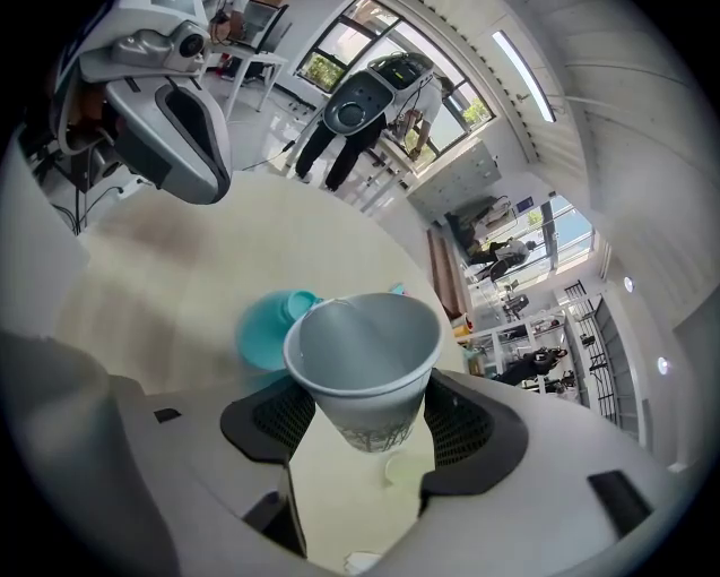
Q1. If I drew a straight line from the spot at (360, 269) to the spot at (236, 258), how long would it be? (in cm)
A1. 23.3 cm

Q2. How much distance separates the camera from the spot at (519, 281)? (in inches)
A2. 194.2 in

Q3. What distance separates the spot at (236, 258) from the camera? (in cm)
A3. 21.1 cm

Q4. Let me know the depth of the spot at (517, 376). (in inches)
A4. 34.2 in

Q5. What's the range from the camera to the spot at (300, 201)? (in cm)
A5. 32.8 cm

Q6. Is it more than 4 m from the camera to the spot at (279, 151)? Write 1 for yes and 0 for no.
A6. 0

